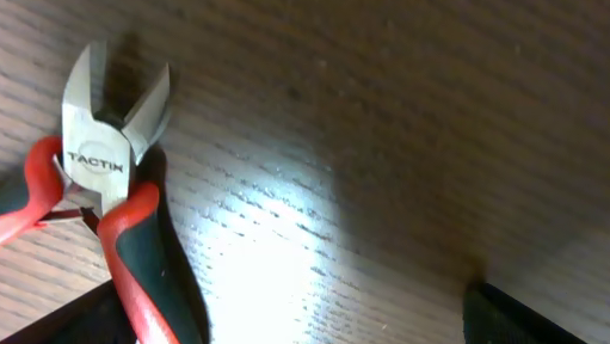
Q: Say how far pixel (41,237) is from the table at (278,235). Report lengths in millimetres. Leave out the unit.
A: 59
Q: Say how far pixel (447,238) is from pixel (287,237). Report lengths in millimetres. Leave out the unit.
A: 37
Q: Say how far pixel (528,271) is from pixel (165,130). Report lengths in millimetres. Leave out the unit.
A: 89
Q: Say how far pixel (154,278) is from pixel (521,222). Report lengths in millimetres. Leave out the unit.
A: 82
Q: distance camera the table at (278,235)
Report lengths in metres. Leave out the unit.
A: 0.09
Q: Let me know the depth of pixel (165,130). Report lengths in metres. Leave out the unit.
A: 0.08
